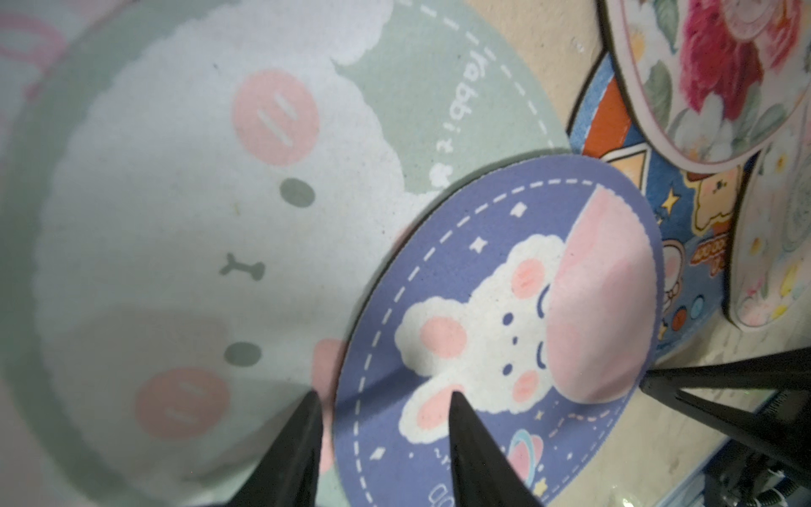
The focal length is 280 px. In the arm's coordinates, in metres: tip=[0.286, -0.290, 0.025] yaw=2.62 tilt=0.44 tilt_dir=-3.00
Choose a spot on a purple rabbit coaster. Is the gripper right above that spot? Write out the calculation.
Purple rabbit coaster: at (483, 307)
Spot straight below the gripper: (387, 389)
Error right in the image ~ 0.039 m
Error up in the image ~ 0.024 m
Image right, in the arm's axes = (cos(yaw), sin(yaw)) = (cos(2.62), sin(2.62)) = (-0.867, 0.498)
Image up, in the arm's axes = (-sin(yaw), cos(yaw)) = (-0.498, -0.867)
Move = error right * image right + error up * image up = 0.039 * (-0.867, 0.498) + 0.024 * (-0.498, -0.867) = (-0.046, -0.001) m
Goal = tip + move = (0.286, -0.290) + (-0.046, -0.001) = (0.240, -0.291) m
Distance to move = sqrt((-0.046)**2 + (-0.001)**2) = 0.046 m
Lined up (within 0.02 m)? 0.046 >= 0.02, so no
